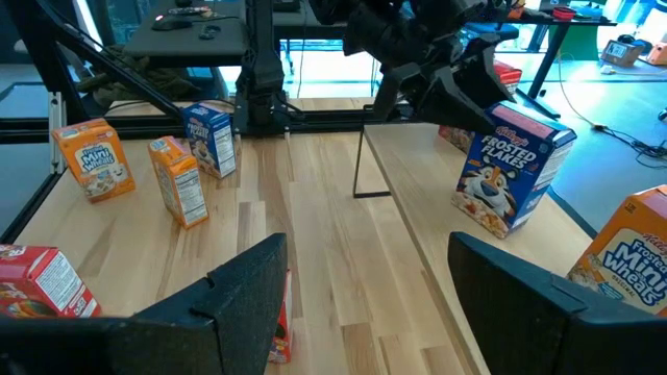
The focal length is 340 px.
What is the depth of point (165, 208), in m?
0.566
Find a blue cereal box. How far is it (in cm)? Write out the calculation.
Pixel: (515, 159)
Edges: (482, 224), (537, 113)
Size in the image = √((537 - 482)² + (224 - 113)²) = 124 px
Real size ≈ 12.8 cm
Depth = focal length × real size / size in the image = 340 × 12.8 / 124 = 35.1 cm
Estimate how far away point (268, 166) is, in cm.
67.8
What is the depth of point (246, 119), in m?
0.763
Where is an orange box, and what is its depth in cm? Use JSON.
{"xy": [174, 161], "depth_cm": 46.5}
